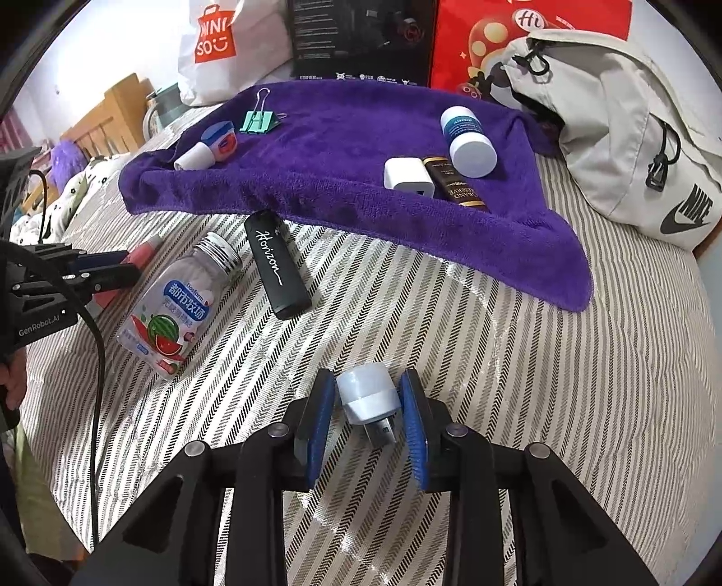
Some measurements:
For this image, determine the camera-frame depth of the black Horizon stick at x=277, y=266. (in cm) Around 14.5 centimetres.
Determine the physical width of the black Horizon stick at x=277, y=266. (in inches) Around 0.8 inches.
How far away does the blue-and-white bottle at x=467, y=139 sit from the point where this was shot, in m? Around 0.166 metres.
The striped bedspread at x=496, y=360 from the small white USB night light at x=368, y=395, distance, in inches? Around 2.8 inches.
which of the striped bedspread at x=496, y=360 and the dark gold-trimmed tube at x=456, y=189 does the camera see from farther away The dark gold-trimmed tube.
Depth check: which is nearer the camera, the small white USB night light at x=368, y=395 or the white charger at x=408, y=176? The small white USB night light.
